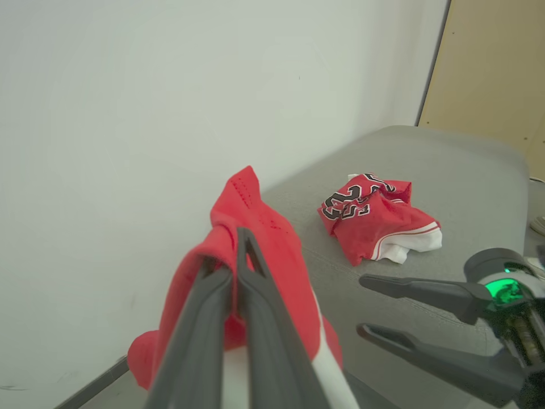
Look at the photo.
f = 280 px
The depth at the tan panel located at <516, 79> is 161.7 centimetres.
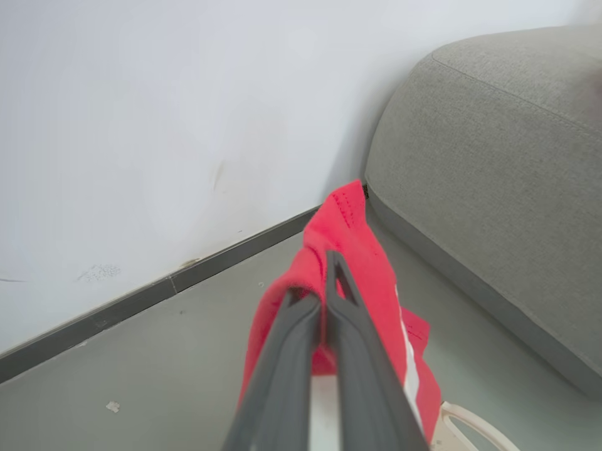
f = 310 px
The depth at the dark skirting strip located at <115, 309> is 44.0 centimetres.
